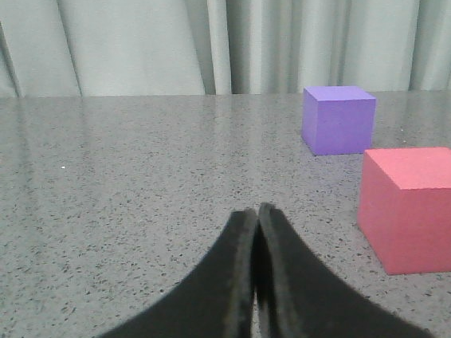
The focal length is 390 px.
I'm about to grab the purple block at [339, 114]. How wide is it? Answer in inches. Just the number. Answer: 3.0
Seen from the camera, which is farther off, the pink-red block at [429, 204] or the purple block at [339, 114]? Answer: purple block
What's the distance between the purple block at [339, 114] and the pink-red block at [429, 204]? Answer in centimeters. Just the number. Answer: 18.5
